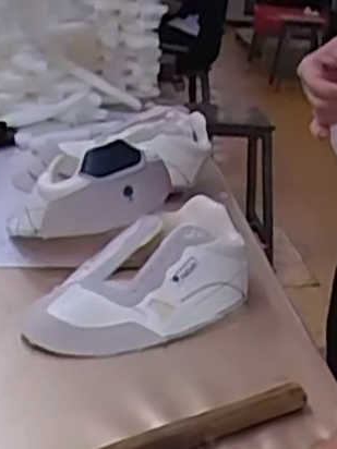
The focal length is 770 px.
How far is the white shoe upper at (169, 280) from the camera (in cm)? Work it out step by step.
Edges: (27, 343), (242, 236)
Real size ≈ 24.0 cm
Size in the image = sqrt((242 - 27)^2 + (343 - 236)^2) = 240 px
Depth = focal length * real size / size in the image = 770 * 24.0 / 240 = 77.0 cm
